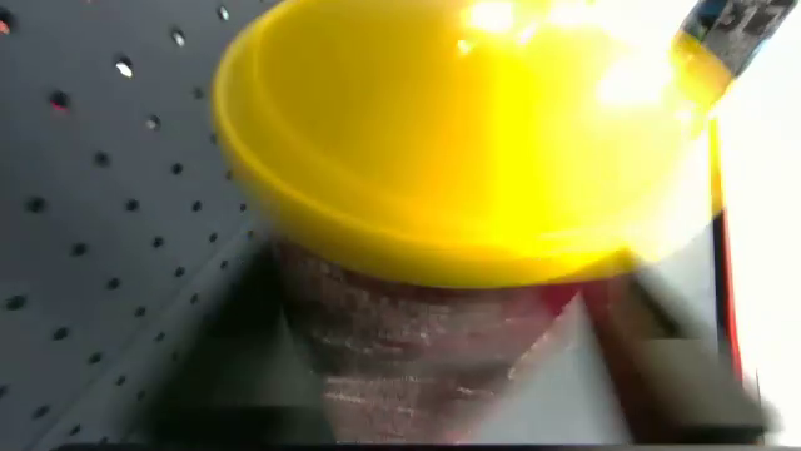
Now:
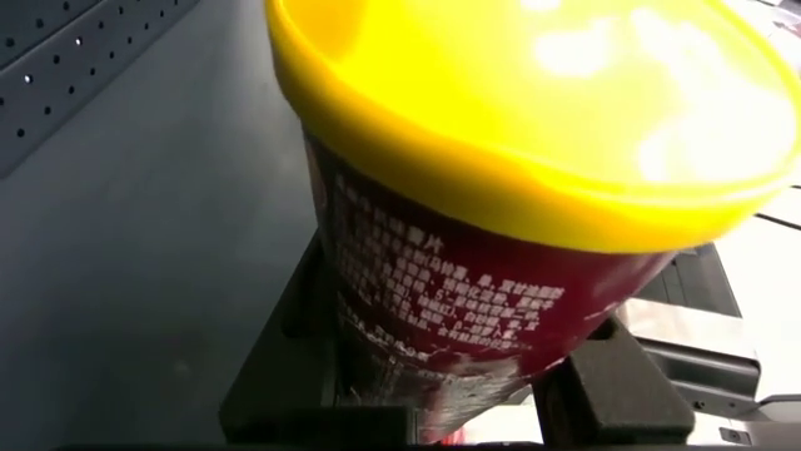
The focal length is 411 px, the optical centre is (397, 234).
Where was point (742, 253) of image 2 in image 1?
out of view
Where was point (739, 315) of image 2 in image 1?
out of view
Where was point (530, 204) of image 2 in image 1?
moved
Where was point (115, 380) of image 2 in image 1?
out of view
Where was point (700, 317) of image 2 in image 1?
out of view
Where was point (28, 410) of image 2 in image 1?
out of view
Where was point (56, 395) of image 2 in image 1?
out of view
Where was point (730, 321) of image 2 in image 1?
out of view
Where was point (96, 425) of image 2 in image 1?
out of view
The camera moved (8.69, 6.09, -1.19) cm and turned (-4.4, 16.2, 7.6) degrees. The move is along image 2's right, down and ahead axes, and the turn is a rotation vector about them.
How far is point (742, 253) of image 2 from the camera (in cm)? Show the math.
Match in image 1: out of view, so can't triangulate
Estimated depth ≈ 48.8 cm
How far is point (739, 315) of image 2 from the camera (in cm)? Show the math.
Match in image 1: out of view, so can't triangulate
Estimated depth ≈ 44.0 cm
